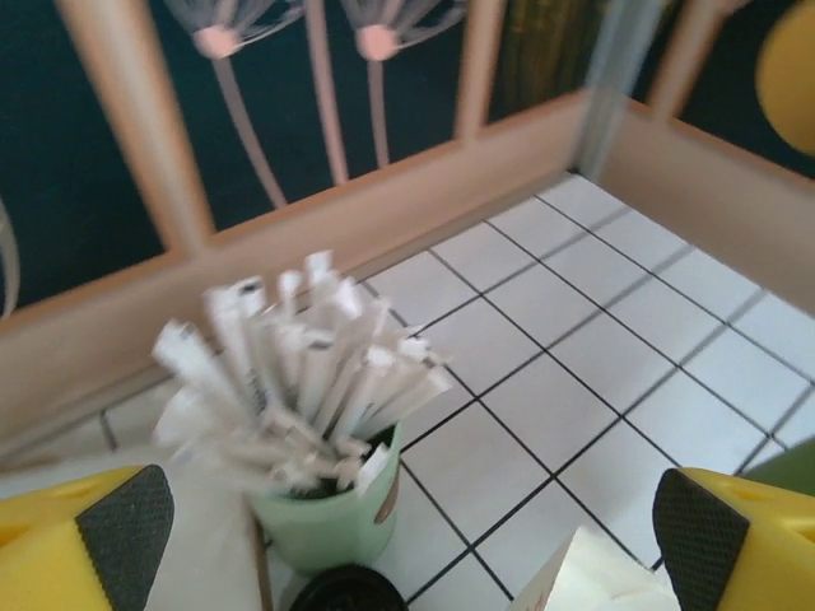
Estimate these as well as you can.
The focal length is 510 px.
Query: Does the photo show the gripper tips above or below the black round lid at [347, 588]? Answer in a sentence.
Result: The gripper tips appear above the black round lid at [347, 588] in the photo.
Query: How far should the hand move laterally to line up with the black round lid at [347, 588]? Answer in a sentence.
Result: Lining my fingers up with the black round lid at [347, 588] takes a sideways move of 4.4 centimetres left.
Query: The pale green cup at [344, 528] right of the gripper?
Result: no
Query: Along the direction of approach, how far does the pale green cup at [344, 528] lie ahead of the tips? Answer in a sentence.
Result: The axial distance from the jaws to the pale green cup at [344, 528] is 14.7 centimetres.
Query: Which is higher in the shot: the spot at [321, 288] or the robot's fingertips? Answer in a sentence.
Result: The spot at [321, 288] is higher in the shot.
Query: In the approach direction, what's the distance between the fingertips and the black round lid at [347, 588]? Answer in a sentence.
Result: The remaining forward travel before the fingers are even with the black round lid at [347, 588] is 16.1 centimetres.
